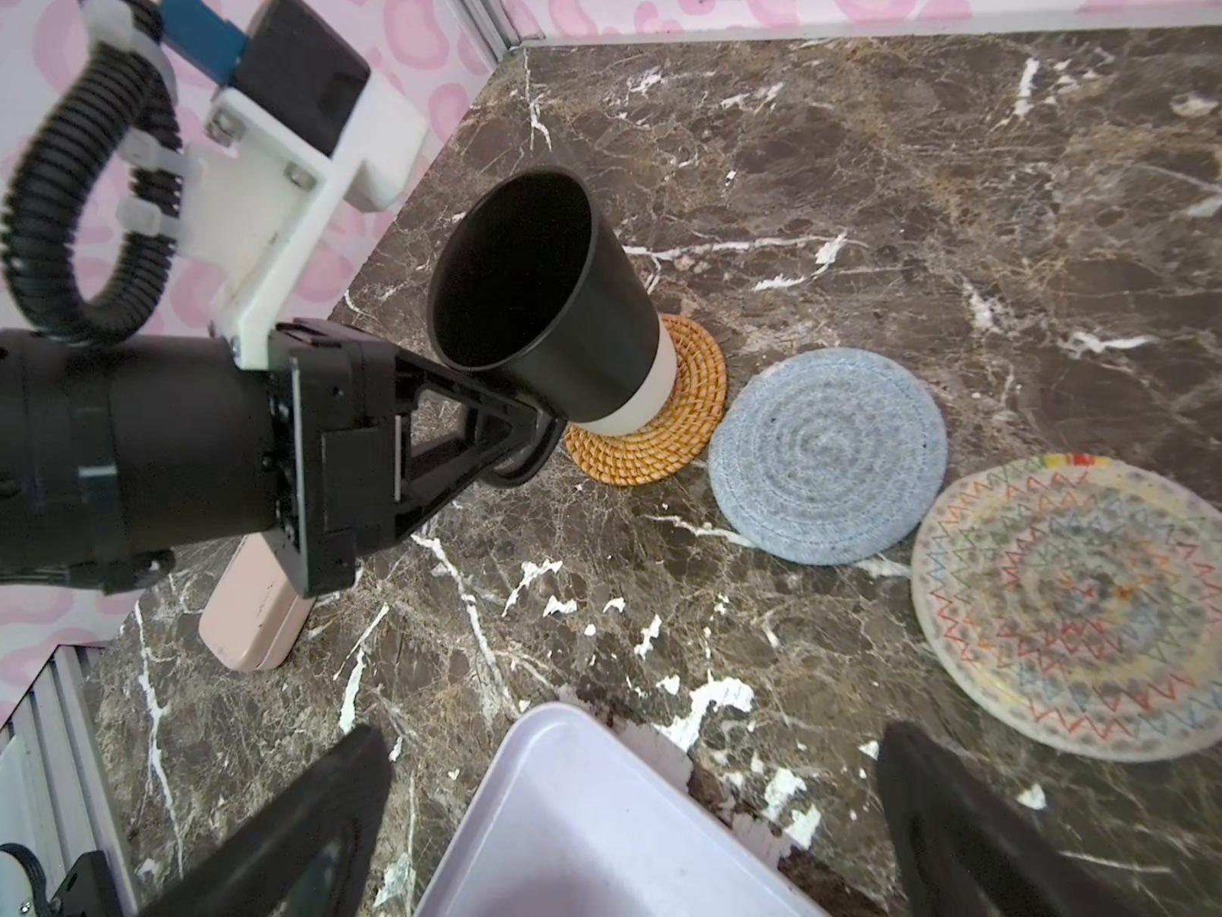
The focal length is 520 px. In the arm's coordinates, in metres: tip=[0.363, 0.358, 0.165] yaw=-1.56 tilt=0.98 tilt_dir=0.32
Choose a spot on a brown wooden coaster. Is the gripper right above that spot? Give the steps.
Brown wooden coaster: at (630, 460)
Spot straight below the gripper: (773, 732)
Gap right in the picture ≈ -0.062 m
Gap up in the picture ≈ 0.130 m
Picture right, in the arm's axes = (cos(yaw), sin(yaw)) = (cos(-1.56), sin(-1.56)) = (0.011, -1.000)
Picture up, in the arm's axes = (-sin(yaw), cos(yaw)) = (1.000, 0.011)
Move = gap right * picture right + gap up * picture up = -0.062 * (0.011, -1.000) + 0.130 * (1.000, 0.011) = (0.129, 0.063) m
Target = tip + move = (0.363, 0.358) + (0.129, 0.063) = (0.492, 0.421) m
Distance to move = sqrt(0.129^2 + 0.063^2) = 0.144 m
Lined up (within 0.02 m)? 0.144 >= 0.02, so no
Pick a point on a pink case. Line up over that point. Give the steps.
Pink case: at (253, 616)
Spot straight below the gripper: (773, 732)
Gap right in the picture ≈ -0.325 m
Gap up in the picture ≈ 0.066 m
Picture right, in the arm's axes = (cos(yaw), sin(yaw)) = (cos(-1.56), sin(-1.56)) = (0.011, -1.000)
Picture up, in the arm's axes = (-sin(yaw), cos(yaw)) = (1.000, 0.011)
Move = gap right * picture right + gap up * picture up = -0.325 * (0.011, -1.000) + 0.066 * (1.000, 0.011) = (0.062, 0.326) m
Target = tip + move = (0.363, 0.358) + (0.062, 0.326) = (0.425, 0.684) m
Distance to move = sqrt(0.062^2 + 0.326^2) = 0.332 m
Lined up before the move (within 0.02 m)? 0.332 >= 0.02, so no
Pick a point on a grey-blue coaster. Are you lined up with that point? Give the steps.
Grey-blue coaster: at (829, 447)
Spot straight below the gripper: (773, 732)
Gap right in the picture ≈ 0.043 m
Gap up in the picture ≈ 0.115 m
Picture right, in the arm's axes = (cos(yaw), sin(yaw)) = (cos(-1.56), sin(-1.56)) = (0.011, -1.000)
Picture up, in the arm's axes = (-sin(yaw), cos(yaw)) = (1.000, 0.011)
Move = gap right * picture right + gap up * picture up = 0.043 * (0.011, -1.000) + 0.115 * (1.000, 0.011) = (0.115, -0.042) m
Target = tip + move = (0.363, 0.358) + (0.115, -0.042) = (0.478, 0.316) m
Distance to move = sqrt(0.115^2 + (-0.042)^2) = 0.122 m
Lined up (within 0.02 m)? 0.122 >= 0.02, so no
